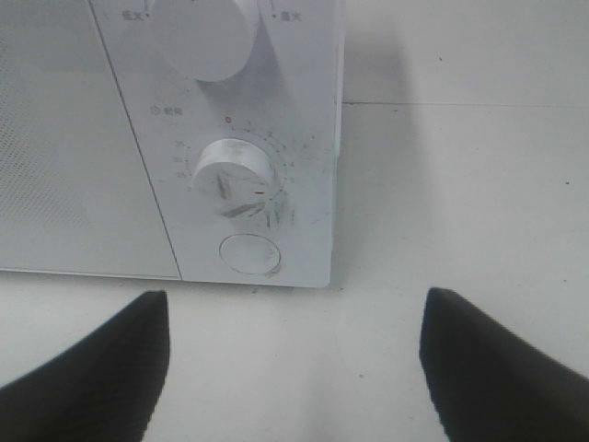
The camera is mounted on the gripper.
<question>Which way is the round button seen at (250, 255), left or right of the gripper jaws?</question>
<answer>The round button seen at (250, 255) is positioned to the gripper's left.</answer>
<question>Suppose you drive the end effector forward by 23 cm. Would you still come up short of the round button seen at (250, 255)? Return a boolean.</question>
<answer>False</answer>
